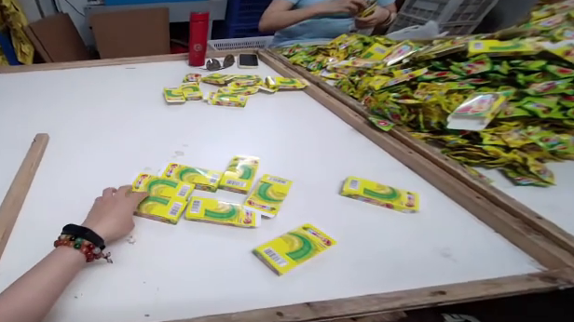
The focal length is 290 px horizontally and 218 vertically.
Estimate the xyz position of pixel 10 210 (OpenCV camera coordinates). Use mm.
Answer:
(-453, 112, 362)

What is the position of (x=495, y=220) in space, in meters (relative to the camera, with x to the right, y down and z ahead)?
(0.310, 0.133, 0.652)

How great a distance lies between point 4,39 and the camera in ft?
4.50

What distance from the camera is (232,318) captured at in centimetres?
33.4

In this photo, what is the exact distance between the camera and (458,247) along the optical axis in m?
0.59

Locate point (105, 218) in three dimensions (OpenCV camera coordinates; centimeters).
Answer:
(-24.0, 10.7, 34.6)

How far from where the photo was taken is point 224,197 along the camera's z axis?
0.52 meters

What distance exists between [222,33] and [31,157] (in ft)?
8.32

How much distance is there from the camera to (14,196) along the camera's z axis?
1.259 feet

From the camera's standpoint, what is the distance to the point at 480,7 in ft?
10.96

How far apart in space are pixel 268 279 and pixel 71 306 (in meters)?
0.27

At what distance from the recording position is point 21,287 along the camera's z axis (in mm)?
221

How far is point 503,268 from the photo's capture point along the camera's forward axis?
584 mm

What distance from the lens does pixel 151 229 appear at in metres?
0.43
